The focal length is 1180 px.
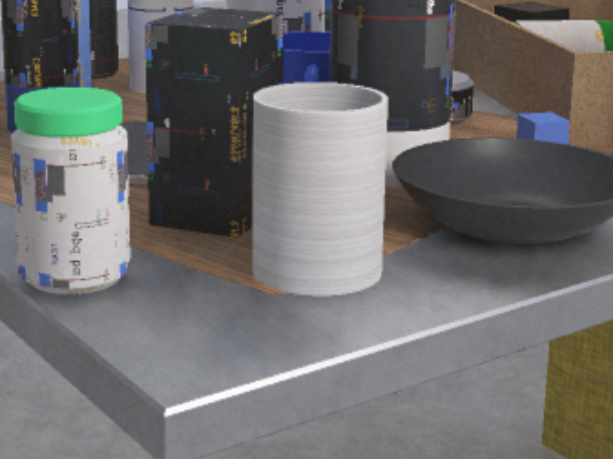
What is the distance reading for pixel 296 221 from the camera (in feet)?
2.05

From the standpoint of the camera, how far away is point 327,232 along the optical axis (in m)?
0.62

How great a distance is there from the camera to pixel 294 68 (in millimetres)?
889

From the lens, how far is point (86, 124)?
602mm

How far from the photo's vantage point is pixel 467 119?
1012 mm

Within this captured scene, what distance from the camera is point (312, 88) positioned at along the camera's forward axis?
0.67m

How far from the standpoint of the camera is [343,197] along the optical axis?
620 mm

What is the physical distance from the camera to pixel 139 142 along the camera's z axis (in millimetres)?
891
